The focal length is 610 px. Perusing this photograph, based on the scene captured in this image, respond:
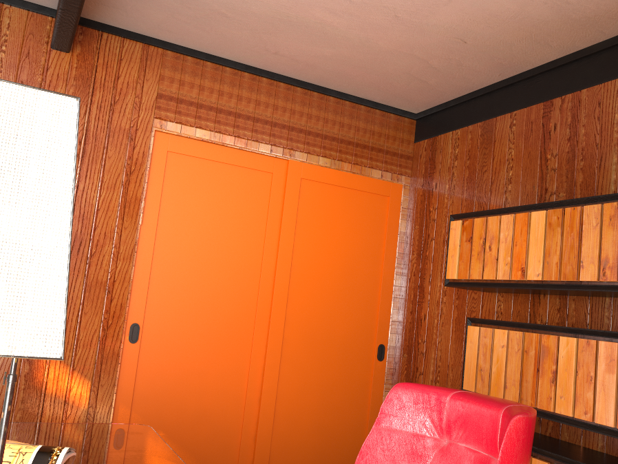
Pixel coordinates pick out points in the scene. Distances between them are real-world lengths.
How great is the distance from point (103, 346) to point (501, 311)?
214 cm

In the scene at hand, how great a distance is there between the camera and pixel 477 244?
3048 millimetres

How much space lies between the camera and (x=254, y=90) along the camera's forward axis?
3744 mm

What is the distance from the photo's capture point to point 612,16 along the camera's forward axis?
268 centimetres

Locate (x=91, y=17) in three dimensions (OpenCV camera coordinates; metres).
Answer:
(-1.17, -1.15, 3.29)

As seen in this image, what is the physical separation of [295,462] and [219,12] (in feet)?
8.63

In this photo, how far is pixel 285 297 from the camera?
3.76 metres

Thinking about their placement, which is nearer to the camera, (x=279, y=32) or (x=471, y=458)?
(x=471, y=458)

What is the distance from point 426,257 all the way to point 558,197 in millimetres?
1075

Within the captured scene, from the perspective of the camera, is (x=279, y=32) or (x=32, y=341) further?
(x=279, y=32)

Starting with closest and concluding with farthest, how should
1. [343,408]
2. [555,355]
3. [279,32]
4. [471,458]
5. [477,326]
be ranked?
[471,458], [555,355], [477,326], [279,32], [343,408]

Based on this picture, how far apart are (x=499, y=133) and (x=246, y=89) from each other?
1.52 m

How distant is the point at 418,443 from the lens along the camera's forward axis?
1.96 m

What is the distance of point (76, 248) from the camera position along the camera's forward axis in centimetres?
323

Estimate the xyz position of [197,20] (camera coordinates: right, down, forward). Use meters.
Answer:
(-0.58, -1.10, 3.19)

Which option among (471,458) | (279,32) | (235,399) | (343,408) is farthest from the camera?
(343,408)

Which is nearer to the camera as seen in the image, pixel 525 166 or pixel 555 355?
pixel 555 355

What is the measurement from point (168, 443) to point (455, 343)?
174cm

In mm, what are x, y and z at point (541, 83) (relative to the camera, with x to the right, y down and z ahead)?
(1242, -793, 3256)

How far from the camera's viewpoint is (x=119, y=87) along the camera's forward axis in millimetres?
3383

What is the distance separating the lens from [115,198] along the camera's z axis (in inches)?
131

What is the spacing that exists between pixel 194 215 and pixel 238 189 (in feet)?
1.04

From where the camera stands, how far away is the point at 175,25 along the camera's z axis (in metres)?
3.28
